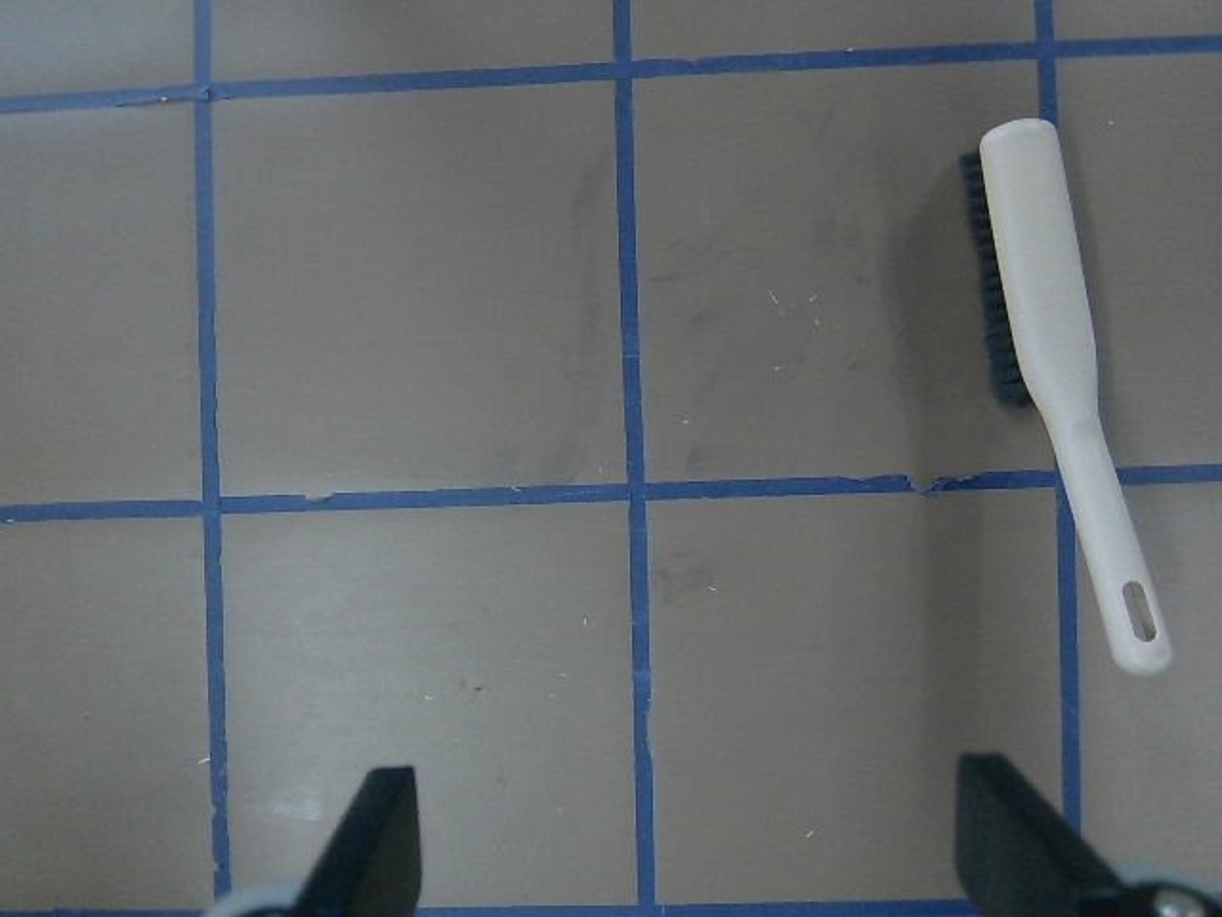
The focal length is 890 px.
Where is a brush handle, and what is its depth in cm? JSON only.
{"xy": [1127, 597], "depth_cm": 40.9}
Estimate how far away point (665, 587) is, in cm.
49.7
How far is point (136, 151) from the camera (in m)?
0.508
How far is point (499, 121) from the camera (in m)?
0.500
